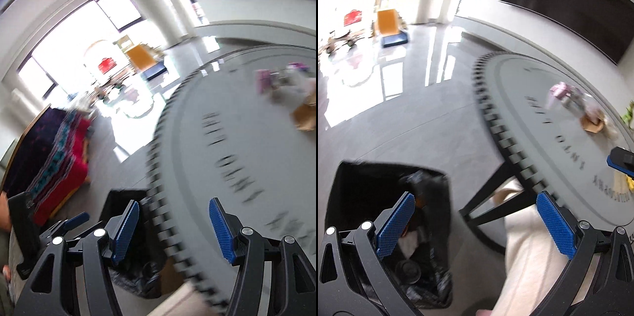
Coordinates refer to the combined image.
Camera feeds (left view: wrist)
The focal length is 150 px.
1. From where this photo was taken, how far away is the spot at (238,124) in cm? Roughly is fine.
22cm
2. In terms of distance from the camera, does the spot at (175,123) exceed the bin bag seen at (117,198)?
no
3. From where the camera stands, is the spot at (295,143) or the spot at (102,85) closer?
the spot at (295,143)
4. Which one's further back, the spot at (71,220) or the table seen at (285,171)?
the spot at (71,220)
5. What's the depth of the spot at (81,83) in this frame in cm? Roughly is fine.
280cm
6. Less than 28cm between the lens and the spot at (294,149)?
yes
7. Please compute the straight-line distance between the table seen at (285,171) and the spot at (175,123). Measure in cm. Roughly is fine.
23cm
